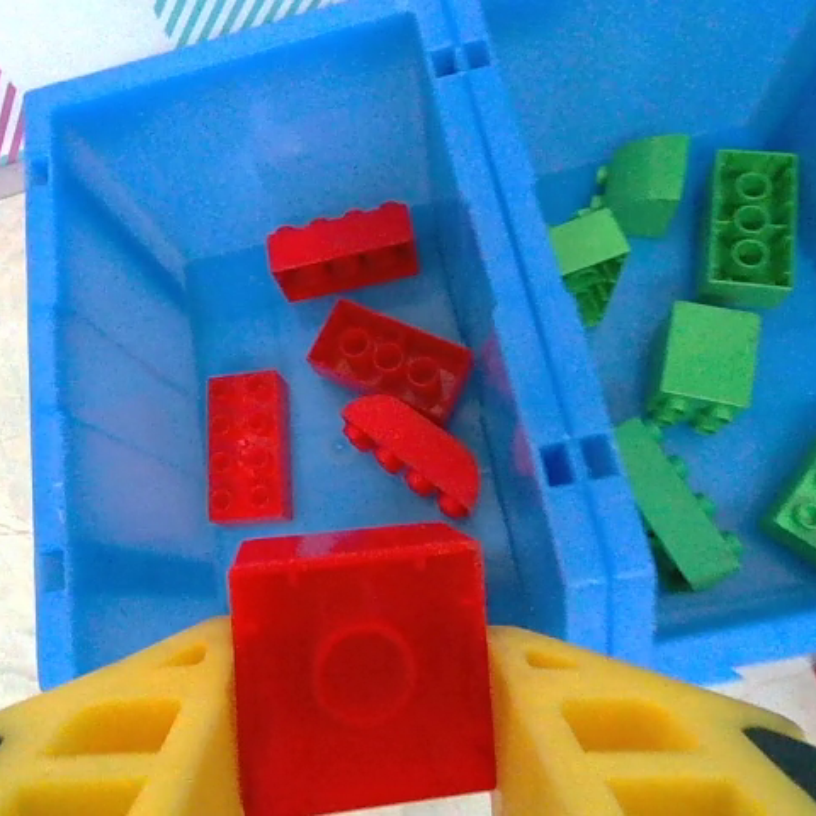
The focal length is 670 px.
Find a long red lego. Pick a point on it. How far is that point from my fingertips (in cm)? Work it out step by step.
Where the fingertips would meet: at (368, 662), depth ≈ 9.3 cm
Long red lego: at (332, 255), depth ≈ 29.2 cm
Forward = object depth − fingertip depth = 29.2 − 9.3 = 19.9 cm
Right of the fingertips ≈ -1.4 cm
Down from the fingertips ≈ -10.3 cm
Straight-line distance = √(forward² + right² + down²) = √(19.9² + (-1.4)² + (-10.3)²) = 22.5 cm
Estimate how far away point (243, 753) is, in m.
0.08
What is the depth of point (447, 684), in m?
0.08
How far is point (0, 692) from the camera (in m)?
0.29
